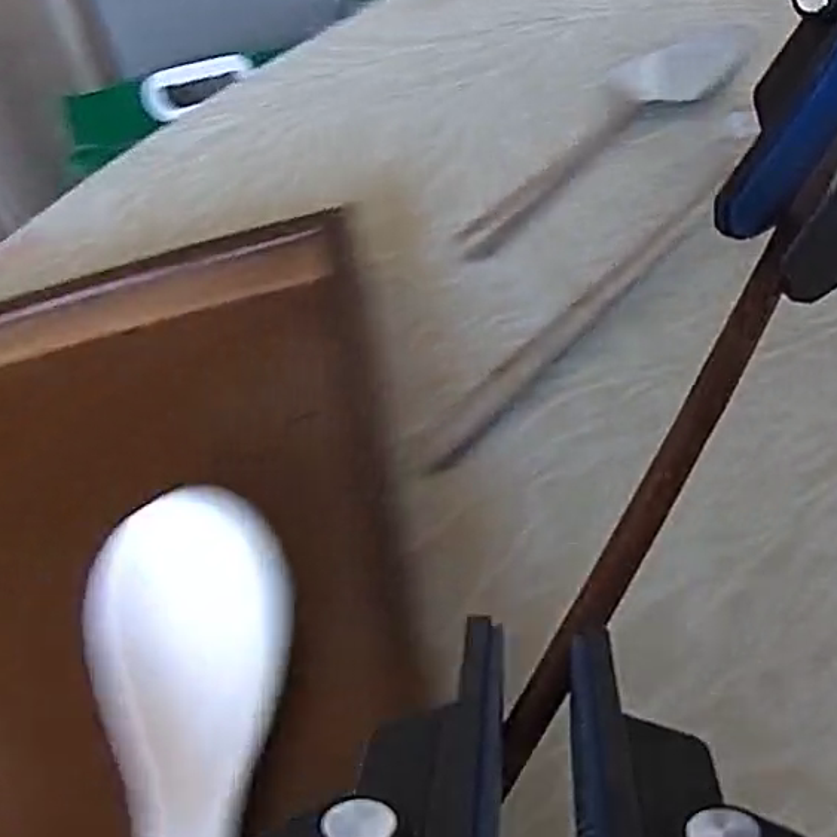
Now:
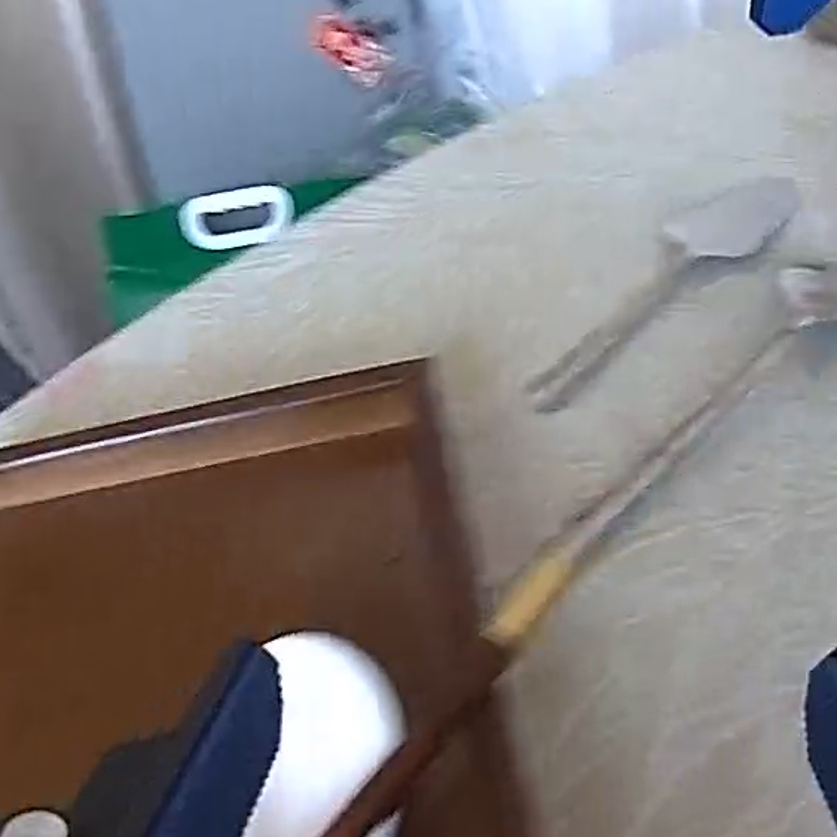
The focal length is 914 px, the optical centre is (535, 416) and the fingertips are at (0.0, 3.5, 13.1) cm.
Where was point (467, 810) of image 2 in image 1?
[369, 675]
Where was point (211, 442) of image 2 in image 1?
[124, 305]
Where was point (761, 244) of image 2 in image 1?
[711, 88]
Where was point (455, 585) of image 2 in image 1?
[362, 440]
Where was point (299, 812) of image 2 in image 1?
[177, 675]
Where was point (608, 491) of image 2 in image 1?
[532, 341]
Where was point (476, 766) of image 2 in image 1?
[382, 628]
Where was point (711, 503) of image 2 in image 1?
[642, 353]
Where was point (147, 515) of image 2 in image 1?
[64, 384]
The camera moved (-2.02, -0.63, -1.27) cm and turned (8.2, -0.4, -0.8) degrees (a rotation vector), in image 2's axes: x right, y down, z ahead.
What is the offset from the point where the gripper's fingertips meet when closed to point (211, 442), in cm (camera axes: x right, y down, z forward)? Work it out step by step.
Same point in image 1: (124, 305)
Lens distortion: too large to triangulate
Depth by eye ≈ 26.5 cm
Right of the camera ≈ -9.8 cm
Down from the camera ≈ 0.8 cm
Offset = (right, down, depth) − fingertips = (-9.8, 0.8, 26.5) − (0.0, 3.5, 13.1) = (-9.8, -2.7, 13.4) cm
Between the fingers? no
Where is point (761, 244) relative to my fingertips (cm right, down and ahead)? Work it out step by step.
Same point in image 1: (711, 88)
Lens distortion: noticeable, but triangulation still works here
With the camera's turn undone = (711, 88) rotated by (-8.2, 0.4, 0.8) degrees = (714, 231)
Parallax in x = 714 − 761 = -47 px
Pixels from centre = 714 − 535 = 179 px
Depth = (focal length × move right − pixels from centre × move ahead) / parallax = (914 × (-2.02) − 179 × (-1.27)) / (-47) = (-1846.28 − (-227.33)) / (-47) = -1618.95 / (-47) = 34.4 cm
Right of the camera ≈ 8.8 cm
Down from the camera ≈ -6.7 cm
Offset = (right, down, depth) − fingertips = (8.8, -6.7, 34.4) − (0.0, 3.5, 13.1) = (8.8, -10.2, 21.3) cm
Between the fingers? no
